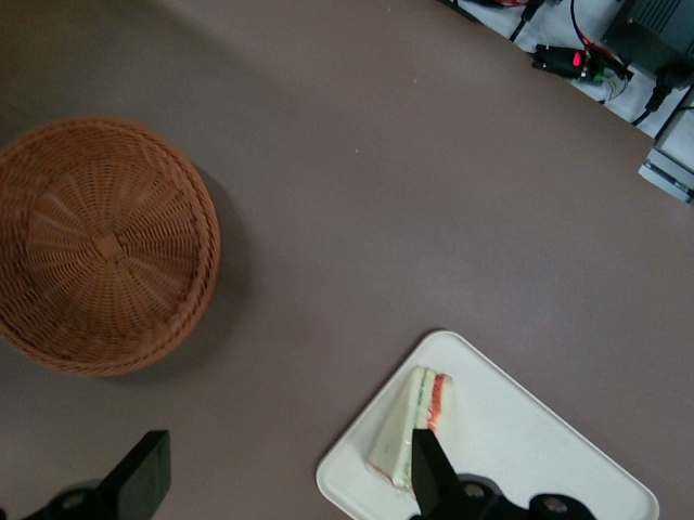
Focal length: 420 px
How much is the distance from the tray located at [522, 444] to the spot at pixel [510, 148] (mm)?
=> 369 mm
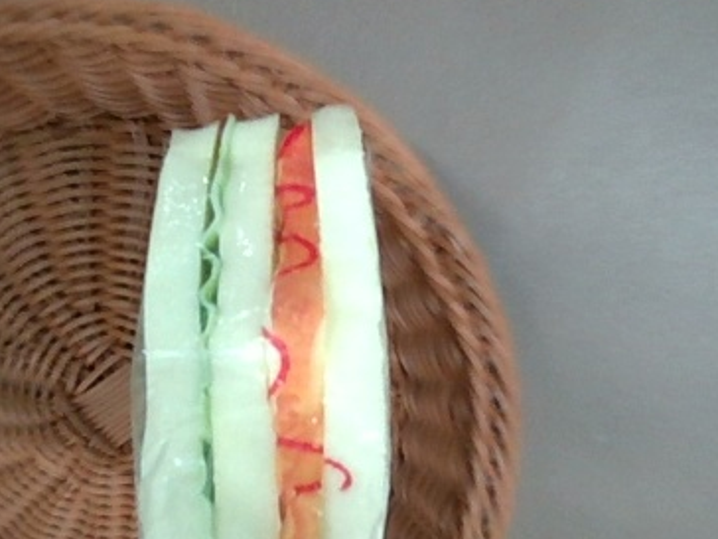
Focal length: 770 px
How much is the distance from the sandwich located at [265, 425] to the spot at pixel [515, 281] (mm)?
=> 184 mm
